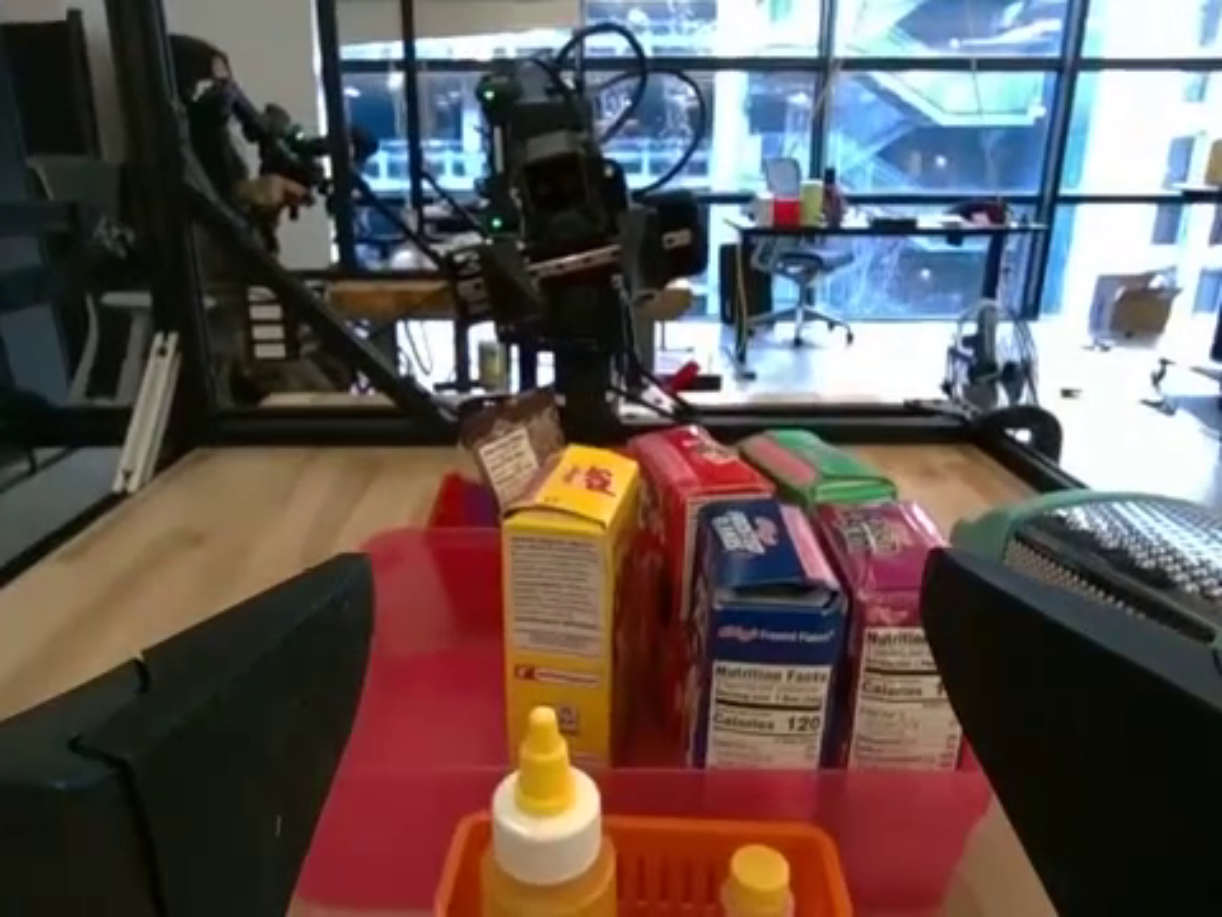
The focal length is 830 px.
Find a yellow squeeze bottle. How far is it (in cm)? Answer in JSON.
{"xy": [548, 862], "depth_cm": 19.2}
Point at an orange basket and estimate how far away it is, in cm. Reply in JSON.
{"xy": [678, 852], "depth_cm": 24.7}
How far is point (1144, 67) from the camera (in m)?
3.97
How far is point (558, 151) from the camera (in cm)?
55.0
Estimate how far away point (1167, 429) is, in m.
3.37
